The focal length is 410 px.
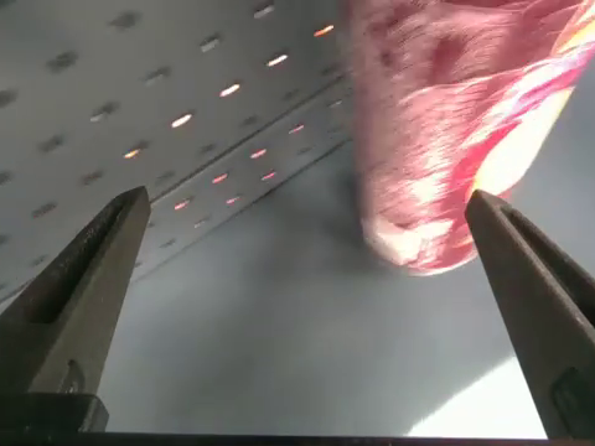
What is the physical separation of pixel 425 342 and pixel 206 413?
0.12 meters

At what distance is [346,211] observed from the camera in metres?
0.24

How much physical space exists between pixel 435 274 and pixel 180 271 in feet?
0.48

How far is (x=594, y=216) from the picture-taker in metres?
0.22

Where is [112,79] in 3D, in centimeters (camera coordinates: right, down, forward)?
(-6.9, -5.3, 14.6)

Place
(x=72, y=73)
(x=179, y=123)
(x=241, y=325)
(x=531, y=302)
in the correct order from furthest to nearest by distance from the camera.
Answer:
(x=241, y=325), (x=179, y=123), (x=72, y=73), (x=531, y=302)

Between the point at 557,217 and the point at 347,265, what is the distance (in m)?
0.12

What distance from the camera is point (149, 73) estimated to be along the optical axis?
0.15m

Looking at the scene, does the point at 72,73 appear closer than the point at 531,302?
No

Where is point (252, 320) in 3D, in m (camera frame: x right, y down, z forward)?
(-0.025, 0.054, 0.224)

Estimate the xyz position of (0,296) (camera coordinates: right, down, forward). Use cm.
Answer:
(-14.8, 3.7, 19.1)

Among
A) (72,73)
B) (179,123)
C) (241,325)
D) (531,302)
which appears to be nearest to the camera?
(531,302)

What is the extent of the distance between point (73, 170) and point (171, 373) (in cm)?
12.0

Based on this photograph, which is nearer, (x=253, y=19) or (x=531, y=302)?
(x=531, y=302)

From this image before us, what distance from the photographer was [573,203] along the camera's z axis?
0.748 ft

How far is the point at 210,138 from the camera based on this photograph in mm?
196

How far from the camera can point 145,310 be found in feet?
0.77

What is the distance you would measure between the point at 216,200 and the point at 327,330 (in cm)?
9.6

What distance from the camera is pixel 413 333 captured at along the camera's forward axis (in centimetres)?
20.9

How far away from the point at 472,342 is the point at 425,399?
0.121 feet

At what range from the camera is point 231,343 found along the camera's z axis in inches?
8.66

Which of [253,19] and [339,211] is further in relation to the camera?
[339,211]

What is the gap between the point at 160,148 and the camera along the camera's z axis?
7.20 inches
